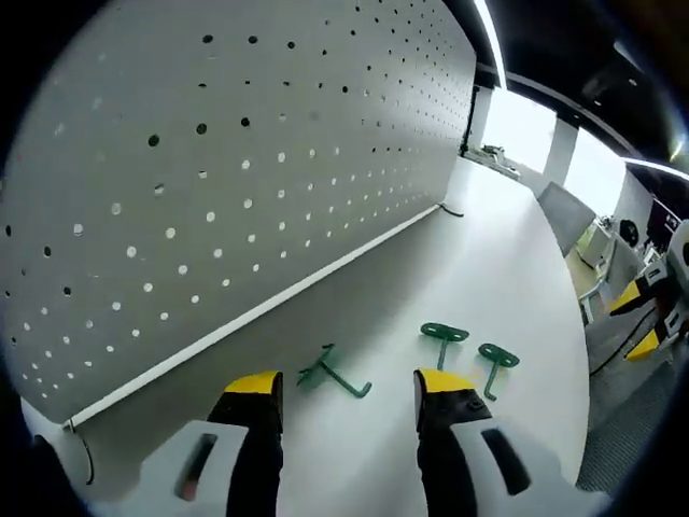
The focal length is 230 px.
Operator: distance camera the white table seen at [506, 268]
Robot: Estimated at 297 millimeters.
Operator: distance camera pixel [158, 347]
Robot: Estimated at 112 millimeters.
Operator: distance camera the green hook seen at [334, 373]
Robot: Estimated at 153 millimeters.
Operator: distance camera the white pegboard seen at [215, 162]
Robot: Estimated at 98 millimeters.
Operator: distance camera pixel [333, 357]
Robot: Estimated at 164 millimeters.
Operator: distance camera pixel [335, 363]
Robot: Estimated at 160 millimeters.
